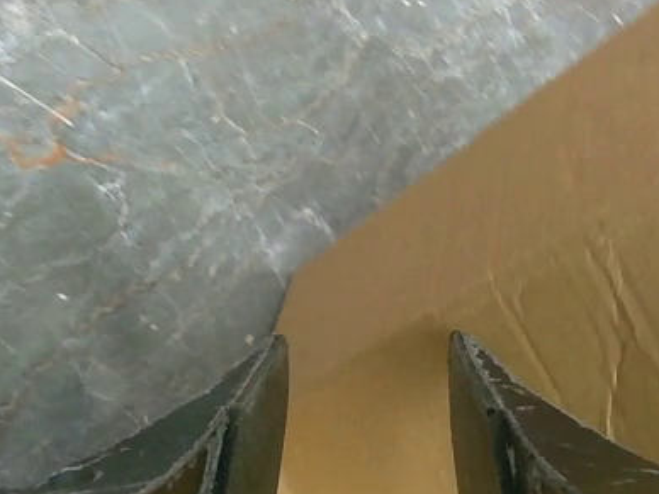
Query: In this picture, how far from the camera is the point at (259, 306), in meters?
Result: Approximately 0.241 m
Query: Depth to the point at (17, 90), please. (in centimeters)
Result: Approximately 21.5 cm
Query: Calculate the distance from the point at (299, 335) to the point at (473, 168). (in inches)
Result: Approximately 3.0 in
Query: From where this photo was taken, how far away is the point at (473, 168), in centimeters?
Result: Approximately 18.0 cm
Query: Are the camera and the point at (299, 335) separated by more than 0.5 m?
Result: No
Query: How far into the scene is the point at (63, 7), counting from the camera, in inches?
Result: Approximately 9.1 in
